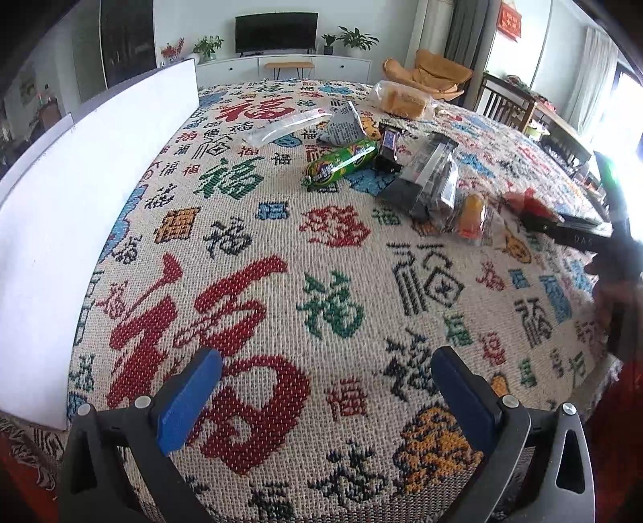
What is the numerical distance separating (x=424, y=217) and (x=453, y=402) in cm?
13.9

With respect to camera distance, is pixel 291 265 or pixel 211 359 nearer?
pixel 211 359

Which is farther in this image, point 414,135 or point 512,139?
point 512,139

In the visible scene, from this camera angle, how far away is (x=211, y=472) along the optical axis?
0.079m

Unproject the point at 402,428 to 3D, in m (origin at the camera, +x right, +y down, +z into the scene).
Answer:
(0.038, 0.074, 0.100)

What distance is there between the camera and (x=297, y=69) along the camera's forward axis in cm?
187.6

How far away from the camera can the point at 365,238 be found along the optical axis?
16.7cm

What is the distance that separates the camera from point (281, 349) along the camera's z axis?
0.392ft

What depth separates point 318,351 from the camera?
120 millimetres

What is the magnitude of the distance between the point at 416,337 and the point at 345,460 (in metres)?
0.076

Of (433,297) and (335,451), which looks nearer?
(335,451)

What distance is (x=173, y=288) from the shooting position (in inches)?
5.18

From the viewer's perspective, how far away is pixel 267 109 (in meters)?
0.307

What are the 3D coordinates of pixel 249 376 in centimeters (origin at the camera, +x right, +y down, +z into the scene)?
(-3.6, 4.8, 10.9)

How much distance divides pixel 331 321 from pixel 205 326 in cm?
6.8

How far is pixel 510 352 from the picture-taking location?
124mm

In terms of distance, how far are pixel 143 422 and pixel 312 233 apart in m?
0.143
